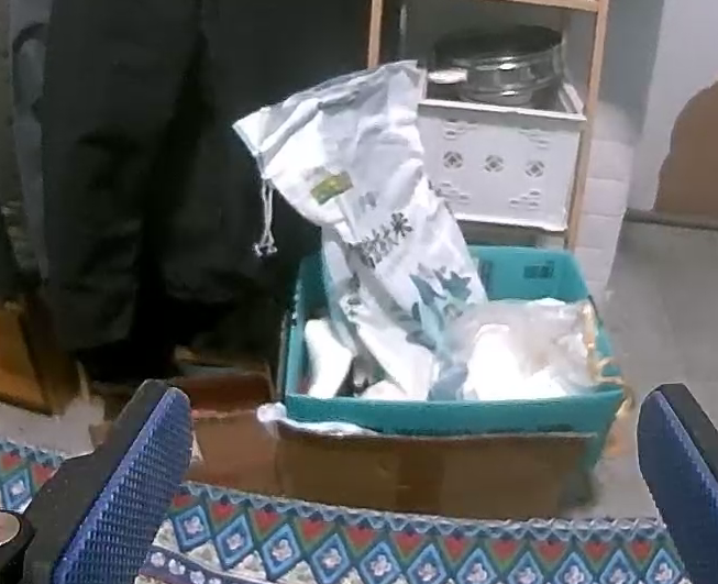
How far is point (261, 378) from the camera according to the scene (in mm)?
963

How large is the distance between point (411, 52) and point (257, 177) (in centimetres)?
41.6

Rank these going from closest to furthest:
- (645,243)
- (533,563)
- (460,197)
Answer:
(533,563) → (460,197) → (645,243)

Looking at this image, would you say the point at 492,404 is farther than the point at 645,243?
No

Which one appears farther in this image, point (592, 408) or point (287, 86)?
point (287, 86)

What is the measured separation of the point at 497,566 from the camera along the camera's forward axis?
1.549 ft

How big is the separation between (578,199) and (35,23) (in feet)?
2.303

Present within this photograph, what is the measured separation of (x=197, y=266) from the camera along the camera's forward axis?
0.810 m

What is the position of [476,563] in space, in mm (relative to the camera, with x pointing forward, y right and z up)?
(475, 84, -205)

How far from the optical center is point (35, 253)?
758mm

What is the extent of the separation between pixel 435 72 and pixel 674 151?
39.62 inches

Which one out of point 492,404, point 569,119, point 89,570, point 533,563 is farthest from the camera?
point 569,119

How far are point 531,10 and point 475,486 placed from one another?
0.743m

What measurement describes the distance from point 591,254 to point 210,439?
810 mm

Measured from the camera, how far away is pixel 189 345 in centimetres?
106.7

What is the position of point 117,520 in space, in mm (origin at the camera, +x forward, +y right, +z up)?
(87, -34, -32)

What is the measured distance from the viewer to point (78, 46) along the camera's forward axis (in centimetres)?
61.3

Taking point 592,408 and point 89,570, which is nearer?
point 89,570

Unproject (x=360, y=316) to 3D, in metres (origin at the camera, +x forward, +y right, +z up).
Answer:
(0.731, 0.001, -0.026)

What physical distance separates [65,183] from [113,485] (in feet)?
2.130

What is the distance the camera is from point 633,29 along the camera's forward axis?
103.5 centimetres

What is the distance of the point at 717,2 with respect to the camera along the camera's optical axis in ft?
4.552

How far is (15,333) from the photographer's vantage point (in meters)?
0.962
